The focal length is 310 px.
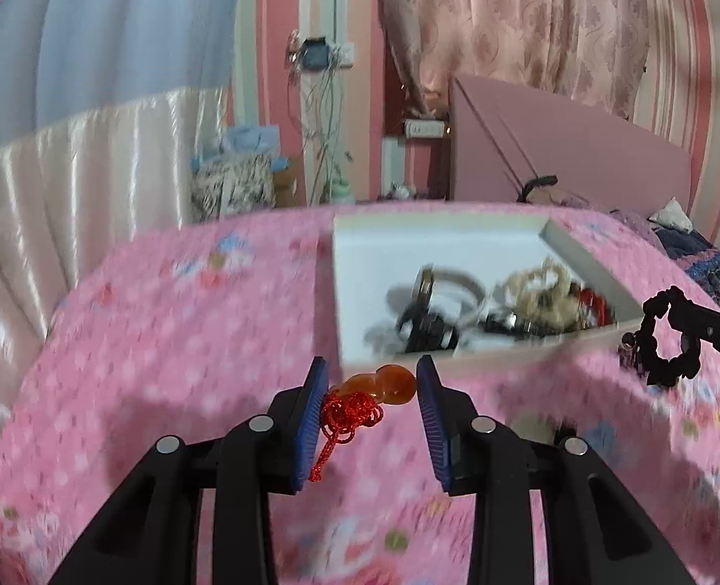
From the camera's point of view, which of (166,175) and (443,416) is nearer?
(443,416)

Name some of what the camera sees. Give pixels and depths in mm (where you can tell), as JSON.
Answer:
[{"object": "shallow white cardboard tray", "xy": [595, 270], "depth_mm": 320}, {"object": "pink floral bedspread", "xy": [167, 321], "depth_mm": 275}, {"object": "small charm", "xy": [669, 338]}, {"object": "knotted red cord", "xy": [371, 397]}]

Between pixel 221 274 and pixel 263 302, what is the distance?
0.078m

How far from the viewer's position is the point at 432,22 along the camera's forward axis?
770 mm

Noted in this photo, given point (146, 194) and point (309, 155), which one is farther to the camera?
point (309, 155)

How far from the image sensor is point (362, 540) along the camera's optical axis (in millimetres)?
139

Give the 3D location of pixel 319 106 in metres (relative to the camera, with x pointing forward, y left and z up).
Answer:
(0.958, 0.146, 0.646)

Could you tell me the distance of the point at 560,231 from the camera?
0.390 m

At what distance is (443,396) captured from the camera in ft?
0.294

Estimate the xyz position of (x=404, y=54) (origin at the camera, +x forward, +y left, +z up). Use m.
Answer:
(0.826, -0.141, 0.793)

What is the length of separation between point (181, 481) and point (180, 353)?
8.88 inches

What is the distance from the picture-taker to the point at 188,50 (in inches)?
15.99

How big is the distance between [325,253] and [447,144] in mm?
885

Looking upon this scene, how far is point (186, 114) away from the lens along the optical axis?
1.529ft

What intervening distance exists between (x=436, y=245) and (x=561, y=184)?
1.095 metres

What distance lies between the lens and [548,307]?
0.265 m

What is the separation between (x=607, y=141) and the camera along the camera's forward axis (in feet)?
3.329

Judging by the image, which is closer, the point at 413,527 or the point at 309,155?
the point at 413,527
